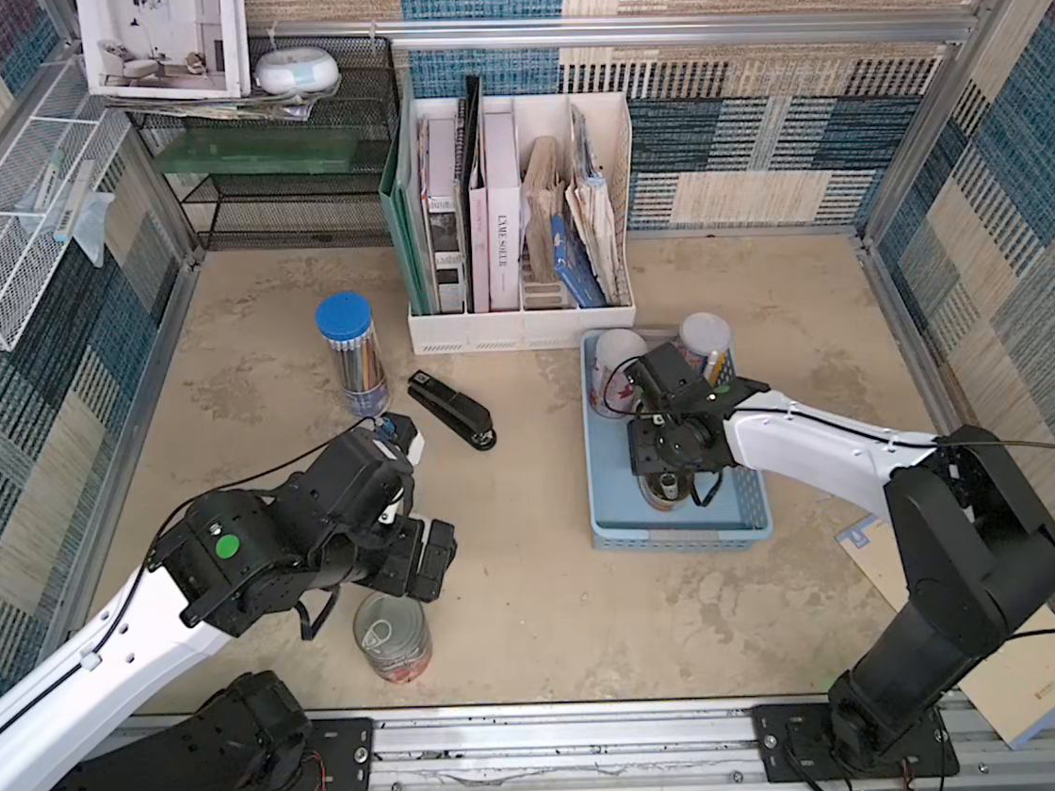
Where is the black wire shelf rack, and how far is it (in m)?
(291, 171), 0.942 m
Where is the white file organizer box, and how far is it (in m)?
(523, 210), 0.957 m
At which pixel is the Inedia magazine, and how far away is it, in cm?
(162, 7), 79.8 cm
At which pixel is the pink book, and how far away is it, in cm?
(497, 260), 101.3 cm
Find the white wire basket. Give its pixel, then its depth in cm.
(20, 228), 76.6 cm
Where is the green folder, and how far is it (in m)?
(402, 185), 0.849 m
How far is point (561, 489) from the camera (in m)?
0.956
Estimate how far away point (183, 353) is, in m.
1.094
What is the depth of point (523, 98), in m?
1.055
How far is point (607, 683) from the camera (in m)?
0.799
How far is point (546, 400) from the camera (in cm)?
103.0
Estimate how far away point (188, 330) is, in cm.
111.8
